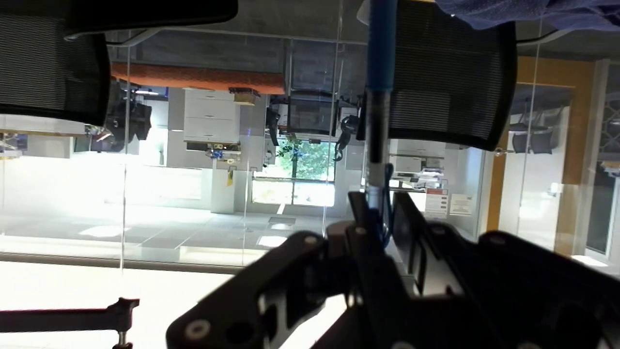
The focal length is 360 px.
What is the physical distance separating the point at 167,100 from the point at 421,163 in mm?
3221

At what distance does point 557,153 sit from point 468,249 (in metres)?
4.572

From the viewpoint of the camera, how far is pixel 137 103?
449.1cm

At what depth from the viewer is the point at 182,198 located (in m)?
4.789

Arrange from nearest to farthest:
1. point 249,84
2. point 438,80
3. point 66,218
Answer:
point 438,80, point 249,84, point 66,218

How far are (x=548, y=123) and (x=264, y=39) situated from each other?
3.108 meters

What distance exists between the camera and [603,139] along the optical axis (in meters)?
3.824

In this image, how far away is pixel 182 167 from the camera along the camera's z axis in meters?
4.713

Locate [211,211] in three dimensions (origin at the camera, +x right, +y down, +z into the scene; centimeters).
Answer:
(-138.4, 49.6, 485.2)

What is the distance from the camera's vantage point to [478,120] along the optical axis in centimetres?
110.3

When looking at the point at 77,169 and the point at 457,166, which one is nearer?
the point at 457,166

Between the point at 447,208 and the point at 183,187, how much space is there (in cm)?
332.9

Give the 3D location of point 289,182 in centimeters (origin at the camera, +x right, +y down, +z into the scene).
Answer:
(-31.1, 10.4, 479.1)

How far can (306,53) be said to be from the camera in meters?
3.495

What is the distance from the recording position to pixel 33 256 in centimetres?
357.8

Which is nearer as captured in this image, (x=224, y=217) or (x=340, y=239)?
(x=340, y=239)

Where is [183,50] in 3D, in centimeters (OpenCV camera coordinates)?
(-125.2, -120.3, 343.9)

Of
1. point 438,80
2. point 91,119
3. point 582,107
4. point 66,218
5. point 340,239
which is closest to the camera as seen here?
point 340,239

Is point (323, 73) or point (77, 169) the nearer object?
point (323, 73)

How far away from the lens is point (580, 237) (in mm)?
3974

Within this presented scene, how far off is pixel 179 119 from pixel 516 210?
4.135 metres

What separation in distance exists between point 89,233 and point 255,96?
2.607 meters

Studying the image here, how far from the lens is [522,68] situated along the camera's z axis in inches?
146.51
